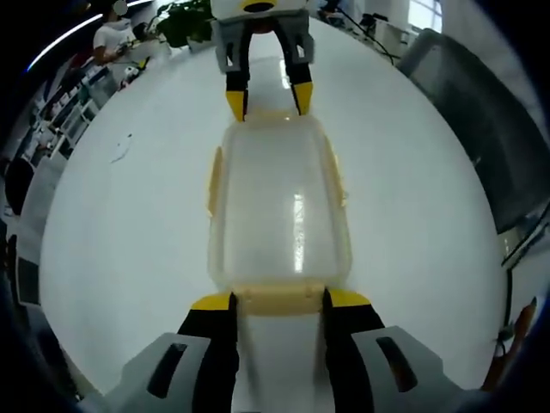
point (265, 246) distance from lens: 140 millimeters.
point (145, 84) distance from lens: 389 millimeters.
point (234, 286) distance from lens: 129 millimeters.
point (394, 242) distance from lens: 132 millimeters.
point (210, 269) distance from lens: 136 millimeters.
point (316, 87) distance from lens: 232 millimeters.
